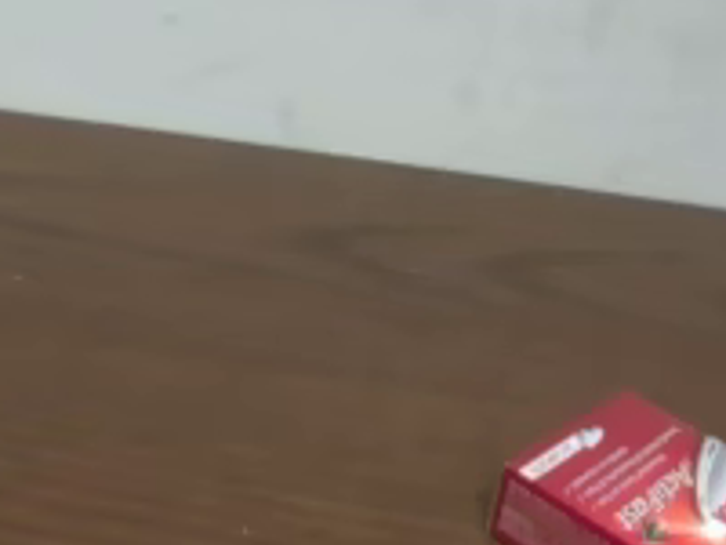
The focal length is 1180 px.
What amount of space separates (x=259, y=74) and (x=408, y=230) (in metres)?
0.117

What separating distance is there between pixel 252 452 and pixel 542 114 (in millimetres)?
280

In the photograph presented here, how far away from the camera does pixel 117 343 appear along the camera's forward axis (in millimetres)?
442

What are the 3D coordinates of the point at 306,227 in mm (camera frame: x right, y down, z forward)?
(-26, -20, 546)

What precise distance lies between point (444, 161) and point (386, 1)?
3.46 inches

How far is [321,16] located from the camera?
22.95 inches

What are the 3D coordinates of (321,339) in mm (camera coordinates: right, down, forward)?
(-17, 27, 462)

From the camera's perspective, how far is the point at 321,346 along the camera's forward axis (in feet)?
1.498

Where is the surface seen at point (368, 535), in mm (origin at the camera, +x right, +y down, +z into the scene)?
(1, 82, 364)

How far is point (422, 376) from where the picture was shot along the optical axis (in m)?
0.447

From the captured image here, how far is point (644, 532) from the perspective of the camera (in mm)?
335

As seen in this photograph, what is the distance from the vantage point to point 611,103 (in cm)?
59.5

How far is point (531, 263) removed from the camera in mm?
539

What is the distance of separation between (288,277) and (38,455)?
0.503 feet

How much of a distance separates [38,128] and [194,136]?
7.9 cm

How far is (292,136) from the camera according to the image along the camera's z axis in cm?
61.5

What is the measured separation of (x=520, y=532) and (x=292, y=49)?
312mm

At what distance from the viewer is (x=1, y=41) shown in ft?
1.971
